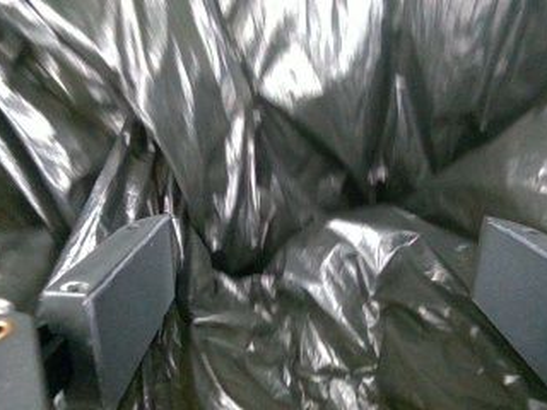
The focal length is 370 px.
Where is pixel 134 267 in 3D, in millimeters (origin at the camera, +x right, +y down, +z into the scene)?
(-28, 13, 77)

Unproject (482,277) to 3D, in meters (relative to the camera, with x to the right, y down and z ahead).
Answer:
(0.052, 0.018, 0.090)

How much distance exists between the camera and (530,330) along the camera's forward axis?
2.95 inches

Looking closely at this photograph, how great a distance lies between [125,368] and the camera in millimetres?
75

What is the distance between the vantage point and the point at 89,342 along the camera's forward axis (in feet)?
0.21

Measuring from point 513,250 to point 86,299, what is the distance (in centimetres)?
8.6

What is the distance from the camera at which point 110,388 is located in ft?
0.23

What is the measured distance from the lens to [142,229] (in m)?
0.09

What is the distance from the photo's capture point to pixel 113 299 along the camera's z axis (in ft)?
0.23

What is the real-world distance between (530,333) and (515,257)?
0.02 metres

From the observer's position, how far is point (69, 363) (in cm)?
6.5

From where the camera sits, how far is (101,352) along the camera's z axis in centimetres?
6.6

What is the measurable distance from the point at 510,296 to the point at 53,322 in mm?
92

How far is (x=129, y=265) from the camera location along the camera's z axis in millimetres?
74

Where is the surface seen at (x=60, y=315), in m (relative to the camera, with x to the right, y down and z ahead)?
(-0.036, 0.019, 0.063)
